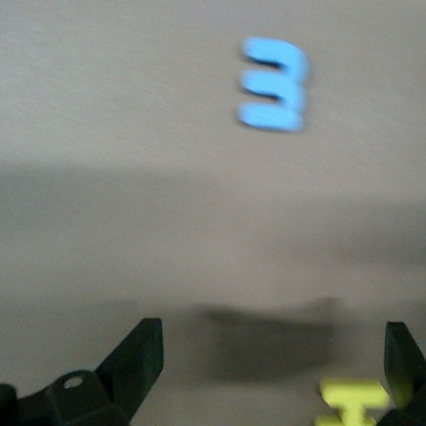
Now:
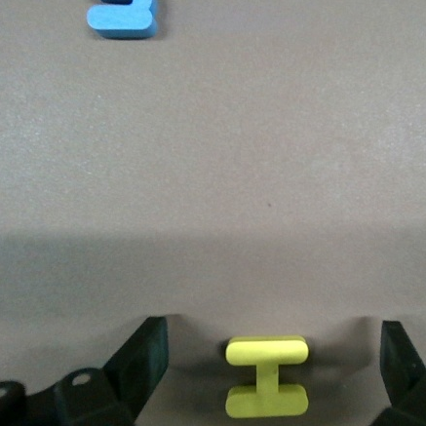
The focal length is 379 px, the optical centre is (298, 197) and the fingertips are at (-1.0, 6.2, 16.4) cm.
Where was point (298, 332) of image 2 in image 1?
[376, 378]
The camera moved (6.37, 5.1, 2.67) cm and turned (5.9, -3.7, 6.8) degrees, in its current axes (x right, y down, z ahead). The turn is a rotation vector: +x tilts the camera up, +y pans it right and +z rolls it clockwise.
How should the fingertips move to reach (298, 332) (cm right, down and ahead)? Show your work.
Match in image 1: (376, 378)
Lens distortion: small
Corrected for the turn = (376, 378) rotated by (-5.9, 3.7, -6.8) degrees = (432, 419)
Shift in x = 432 - 298 = 134 px
Pixels from centre = 432 - 298 = 134 px
Depth = (focal length * move right - pixels from centre * move ahead) / shift = (379 * 6.37 - 134 * 2.67) / 134 = (2414.23 - 357.78) / 134 = 2056.45 / 134 = 15.3 cm
Right of the camera = (x - centre x) * depth / focal length = (298 - 298) * 15.3 / 379 = 0.0 cm
Down from the camera = (y - centre y) * depth / focal length = (332 - 197) * 15.3 / 379 = 5.4 cm
From the fingertips = (right, down, depth) - fingertips = (0.0, 5.4, 15.3) - (-1.0, 6.2, 16.4) = (1.0, -0.8, -1.1) cm
Would closing now pinch that exact spot? yes
